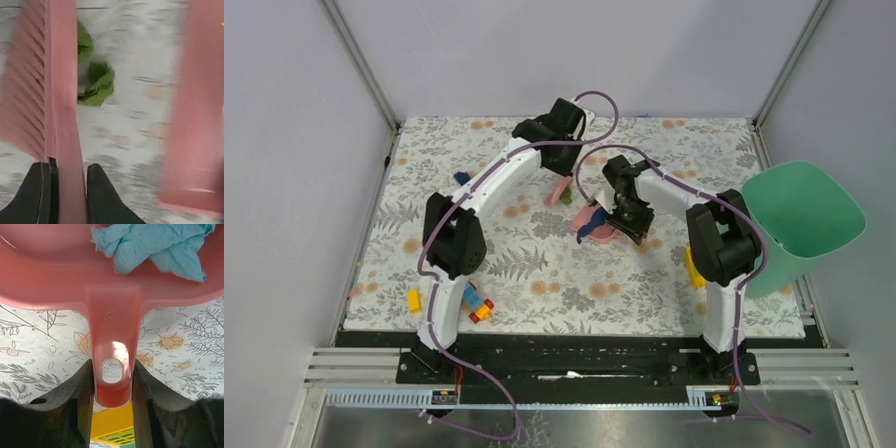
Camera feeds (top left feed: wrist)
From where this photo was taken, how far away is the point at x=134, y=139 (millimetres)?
About 290mm
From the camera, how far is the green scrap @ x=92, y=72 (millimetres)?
About 278mm
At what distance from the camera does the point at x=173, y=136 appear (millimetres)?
About 289mm
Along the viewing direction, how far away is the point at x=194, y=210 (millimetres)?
About 301mm
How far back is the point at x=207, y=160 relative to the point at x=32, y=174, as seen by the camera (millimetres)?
About 166mm
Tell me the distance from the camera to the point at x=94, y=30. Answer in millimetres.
About 274mm
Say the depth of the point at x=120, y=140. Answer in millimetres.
About 290mm
